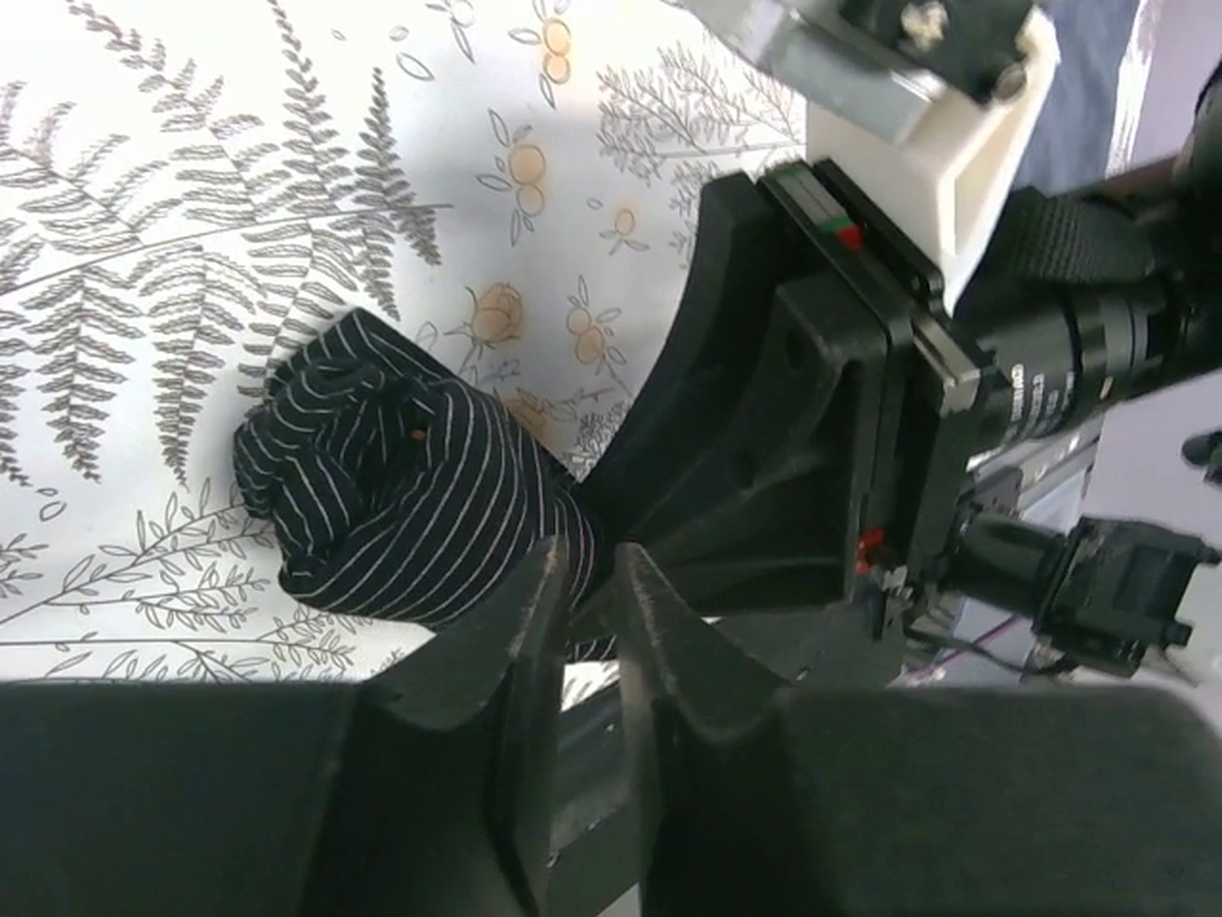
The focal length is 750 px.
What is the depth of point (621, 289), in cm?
25.5
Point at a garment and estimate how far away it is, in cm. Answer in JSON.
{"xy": [405, 491], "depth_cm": 17.4}
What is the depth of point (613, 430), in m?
0.27
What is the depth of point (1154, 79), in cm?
58.2
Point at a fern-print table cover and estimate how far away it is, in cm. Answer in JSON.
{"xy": [231, 172], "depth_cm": 16.7}
